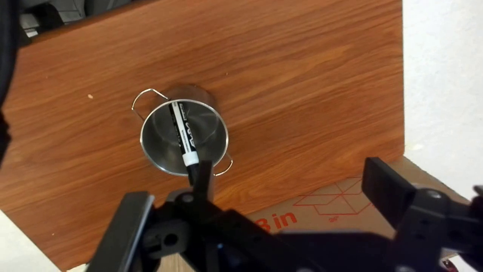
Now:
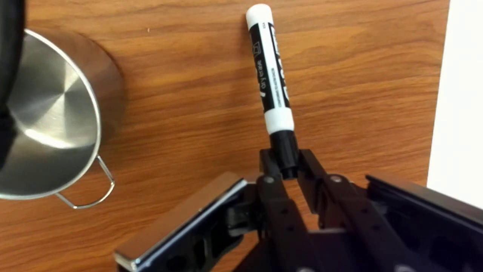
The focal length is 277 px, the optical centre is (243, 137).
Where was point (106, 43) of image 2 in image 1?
[206, 86]
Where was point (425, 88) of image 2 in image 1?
[394, 71]
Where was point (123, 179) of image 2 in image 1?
[221, 157]
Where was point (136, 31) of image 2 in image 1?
[221, 76]
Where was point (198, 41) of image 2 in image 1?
[255, 74]
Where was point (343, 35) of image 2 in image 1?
[338, 52]
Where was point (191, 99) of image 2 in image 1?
[254, 106]
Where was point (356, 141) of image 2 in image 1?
[355, 110]
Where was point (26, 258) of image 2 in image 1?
hidden
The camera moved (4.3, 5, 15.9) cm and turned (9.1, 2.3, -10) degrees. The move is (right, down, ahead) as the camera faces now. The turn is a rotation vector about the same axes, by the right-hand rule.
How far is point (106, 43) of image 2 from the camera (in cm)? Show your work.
Same point in image 1: (206, 86)
Lens distortion: small
With the camera's turn undone = (206, 86) rotated by (-9.1, -2.3, 10) degrees = (201, 124)
Parallax in x = 201 - 106 = 95 px
Pixels from centre = 201 - 243 = -42 px
Depth = (focal length * move right - pixels from centre * move ahead) / parallax = (277 * 4.3 - (-42) * 15.9) / 95 = (1191.1 - (-667.8)) / 95 = 1858.9 / 95 = 19.6 cm
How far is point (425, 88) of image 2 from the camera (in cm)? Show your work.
Same point in image 1: (394, 71)
Lens distortion: small
With the camera's turn undone = (394, 71) rotated by (-9.1, -2.3, 10) degrees = (382, 142)
Parallax in y = 142 - 88 = 54 px
Pixels from centre = 142 - 137 = 5 px
Depth = (focal length * move down - pixels from centre * move ahead) / parallax = (277 * 5 - 5 * 15.9) / 54 = (1385 - 79.5) / 54 = 1305.5 / 54 = 24.2 cm
